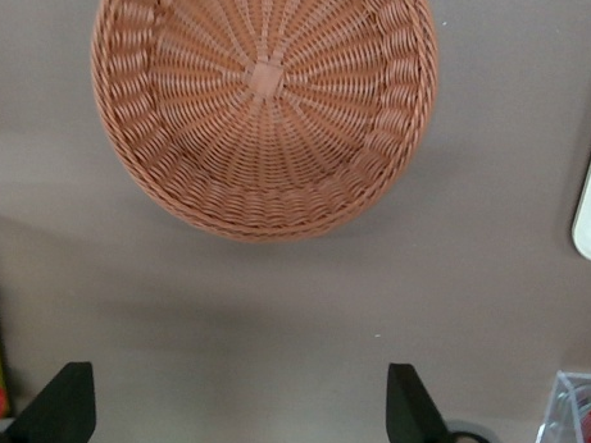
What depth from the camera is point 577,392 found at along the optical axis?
55.0cm

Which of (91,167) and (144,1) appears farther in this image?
(91,167)

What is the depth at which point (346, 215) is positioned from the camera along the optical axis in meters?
0.454

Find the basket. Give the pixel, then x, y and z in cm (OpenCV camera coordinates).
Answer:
(266, 64), at (-2.7, -14.5, 45.5)

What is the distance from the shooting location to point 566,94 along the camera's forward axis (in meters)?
0.461

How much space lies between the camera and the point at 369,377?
22.70 inches

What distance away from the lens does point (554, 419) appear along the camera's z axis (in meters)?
0.572

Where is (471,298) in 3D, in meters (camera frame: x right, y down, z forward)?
(0.187, 0.082, 0.537)

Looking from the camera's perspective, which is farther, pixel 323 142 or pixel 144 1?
pixel 323 142

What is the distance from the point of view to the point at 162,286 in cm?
55.1

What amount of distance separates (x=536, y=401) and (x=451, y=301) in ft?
0.541

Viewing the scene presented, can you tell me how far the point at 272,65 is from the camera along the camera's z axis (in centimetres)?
45.4

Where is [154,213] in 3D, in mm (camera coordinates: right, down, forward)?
(-149, -9, 521)

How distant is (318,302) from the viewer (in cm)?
54.8

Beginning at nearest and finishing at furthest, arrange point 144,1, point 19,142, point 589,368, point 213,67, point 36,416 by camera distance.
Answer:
point 36,416, point 144,1, point 213,67, point 19,142, point 589,368

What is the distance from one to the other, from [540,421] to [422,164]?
34.3cm

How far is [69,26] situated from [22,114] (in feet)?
0.342

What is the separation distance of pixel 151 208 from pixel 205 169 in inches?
3.09
